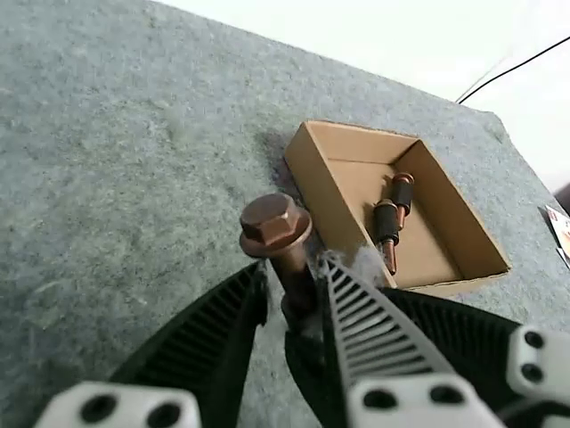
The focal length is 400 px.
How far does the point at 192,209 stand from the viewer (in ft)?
0.867

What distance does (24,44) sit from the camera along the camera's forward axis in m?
0.284

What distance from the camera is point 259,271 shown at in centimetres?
12.3

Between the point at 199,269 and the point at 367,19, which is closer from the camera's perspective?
the point at 199,269

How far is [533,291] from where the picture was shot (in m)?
0.404

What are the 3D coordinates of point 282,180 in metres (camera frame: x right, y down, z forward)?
(-0.003, -0.026, 0.327)

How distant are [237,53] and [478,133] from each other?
0.398 meters

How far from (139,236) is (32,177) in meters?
0.066

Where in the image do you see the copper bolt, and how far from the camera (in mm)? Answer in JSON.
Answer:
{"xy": [274, 224], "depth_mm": 107}

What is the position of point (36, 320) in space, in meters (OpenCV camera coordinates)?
(-0.114, 0.049, 0.184)

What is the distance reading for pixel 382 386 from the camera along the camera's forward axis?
72 millimetres

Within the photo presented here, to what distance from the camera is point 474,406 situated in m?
0.065

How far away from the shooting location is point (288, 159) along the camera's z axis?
338 millimetres

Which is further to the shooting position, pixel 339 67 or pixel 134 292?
pixel 339 67

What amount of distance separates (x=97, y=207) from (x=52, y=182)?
0.028 m

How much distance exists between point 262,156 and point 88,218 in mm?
149

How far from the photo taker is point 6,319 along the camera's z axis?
17.9cm

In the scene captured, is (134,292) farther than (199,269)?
No
